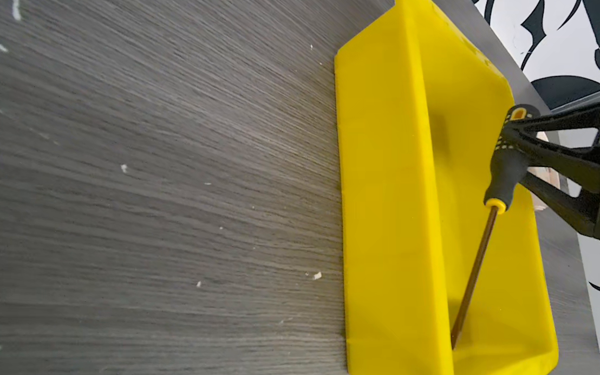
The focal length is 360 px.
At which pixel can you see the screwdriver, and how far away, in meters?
(506,159), 0.244 meters

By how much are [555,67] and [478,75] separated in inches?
21.00

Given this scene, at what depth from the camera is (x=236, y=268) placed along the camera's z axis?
0.191 metres

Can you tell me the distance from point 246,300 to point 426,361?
95 mm

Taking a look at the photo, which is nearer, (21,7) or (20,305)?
(20,305)

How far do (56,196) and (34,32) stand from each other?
0.205ft

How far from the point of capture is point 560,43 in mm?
628

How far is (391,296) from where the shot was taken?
0.636ft

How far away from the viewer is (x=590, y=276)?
0.663 m

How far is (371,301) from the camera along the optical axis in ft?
0.677

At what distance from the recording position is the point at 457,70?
295 mm

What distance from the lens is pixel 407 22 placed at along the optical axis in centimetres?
22.1

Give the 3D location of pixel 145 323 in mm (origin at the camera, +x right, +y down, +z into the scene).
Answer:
(-62, 53, 160)

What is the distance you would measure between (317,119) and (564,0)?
0.584 meters

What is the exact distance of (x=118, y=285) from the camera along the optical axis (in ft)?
0.519

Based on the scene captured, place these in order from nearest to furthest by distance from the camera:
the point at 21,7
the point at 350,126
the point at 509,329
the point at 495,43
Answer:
the point at 21,7
the point at 350,126
the point at 509,329
the point at 495,43

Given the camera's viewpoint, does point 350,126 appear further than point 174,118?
Yes

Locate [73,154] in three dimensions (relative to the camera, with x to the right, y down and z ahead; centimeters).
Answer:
(-8.8, -1.2, 16.1)
